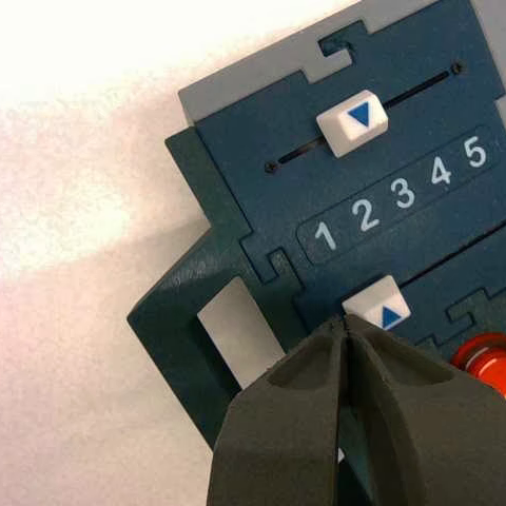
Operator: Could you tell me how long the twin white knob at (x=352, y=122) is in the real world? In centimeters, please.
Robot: 1.9
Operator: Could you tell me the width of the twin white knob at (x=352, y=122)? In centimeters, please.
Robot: 1.3
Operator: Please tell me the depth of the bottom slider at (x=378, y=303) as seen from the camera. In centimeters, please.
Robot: 15.1
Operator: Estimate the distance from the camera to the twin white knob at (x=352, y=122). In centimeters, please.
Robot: 13.2
